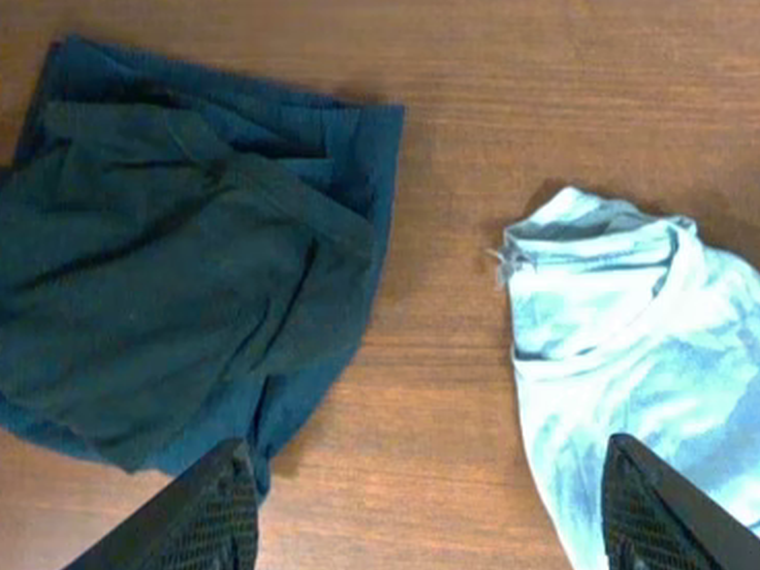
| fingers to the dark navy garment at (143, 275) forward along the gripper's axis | 26 cm |
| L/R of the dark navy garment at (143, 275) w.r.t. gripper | left |
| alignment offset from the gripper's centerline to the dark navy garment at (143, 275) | left 16 cm, down 11 cm |
